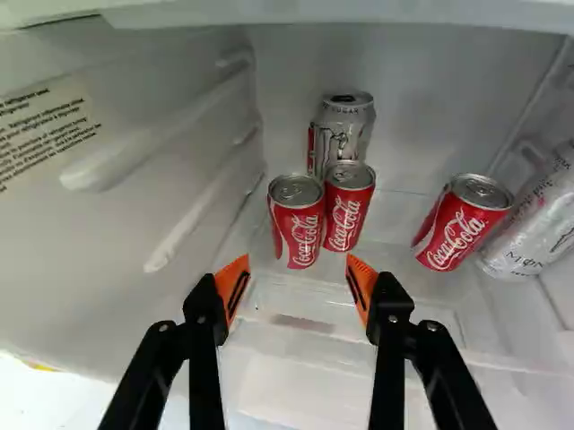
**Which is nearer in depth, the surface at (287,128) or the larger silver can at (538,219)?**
larger silver can at (538,219)

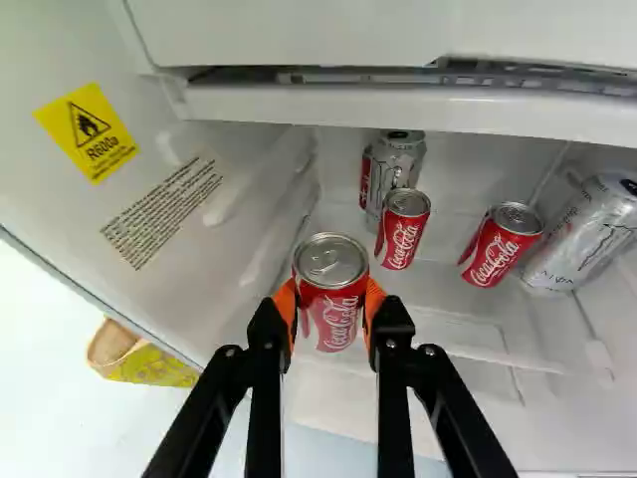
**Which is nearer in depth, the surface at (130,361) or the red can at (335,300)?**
red can at (335,300)

